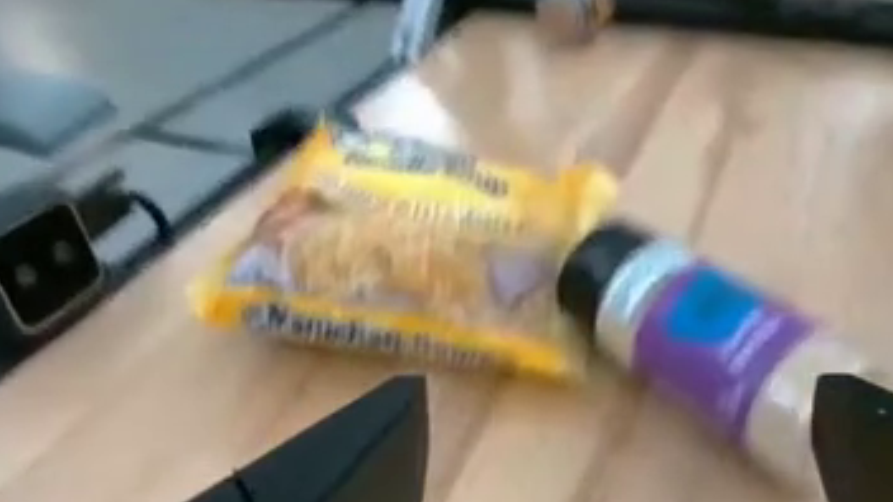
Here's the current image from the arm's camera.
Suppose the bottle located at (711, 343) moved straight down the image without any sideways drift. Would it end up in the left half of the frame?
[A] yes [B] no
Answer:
B
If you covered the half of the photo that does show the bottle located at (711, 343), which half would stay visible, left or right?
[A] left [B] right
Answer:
A
